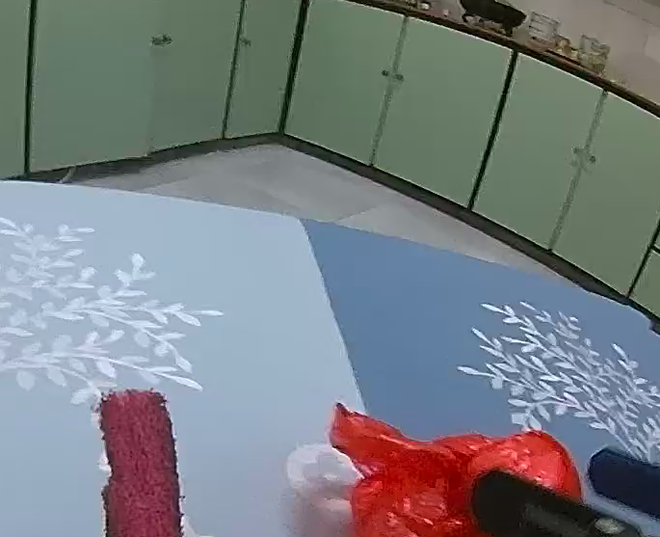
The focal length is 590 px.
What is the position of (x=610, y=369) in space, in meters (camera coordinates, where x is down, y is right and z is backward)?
(0.057, 0.201, -0.379)

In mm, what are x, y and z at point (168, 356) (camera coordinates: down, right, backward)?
(37, -69, -244)

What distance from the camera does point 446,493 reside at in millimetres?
178

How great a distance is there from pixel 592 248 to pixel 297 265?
2.087 meters

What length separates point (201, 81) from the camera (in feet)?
6.909

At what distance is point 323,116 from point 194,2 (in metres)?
0.846

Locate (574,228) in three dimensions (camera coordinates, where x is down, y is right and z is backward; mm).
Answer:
(-194, 966, -2177)

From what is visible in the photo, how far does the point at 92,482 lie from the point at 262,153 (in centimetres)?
240.8

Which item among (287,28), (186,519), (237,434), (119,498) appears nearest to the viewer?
(119,498)

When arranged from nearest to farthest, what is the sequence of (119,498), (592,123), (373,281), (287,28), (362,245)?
(119,498) → (373,281) → (362,245) → (592,123) → (287,28)

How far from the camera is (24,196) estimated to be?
13.98 inches

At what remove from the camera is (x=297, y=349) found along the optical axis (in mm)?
277

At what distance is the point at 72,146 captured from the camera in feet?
5.585

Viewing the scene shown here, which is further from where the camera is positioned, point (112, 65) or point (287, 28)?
point (287, 28)

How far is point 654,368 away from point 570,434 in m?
0.177

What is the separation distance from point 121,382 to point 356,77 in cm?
242.3

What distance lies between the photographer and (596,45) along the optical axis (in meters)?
2.044

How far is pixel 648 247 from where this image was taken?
2030mm

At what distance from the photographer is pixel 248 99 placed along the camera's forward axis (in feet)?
7.885

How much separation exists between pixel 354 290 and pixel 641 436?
19.8cm

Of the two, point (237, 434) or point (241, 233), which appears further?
point (241, 233)

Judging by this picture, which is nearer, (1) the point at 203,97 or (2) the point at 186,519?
(2) the point at 186,519

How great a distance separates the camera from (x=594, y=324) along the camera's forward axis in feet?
1.438
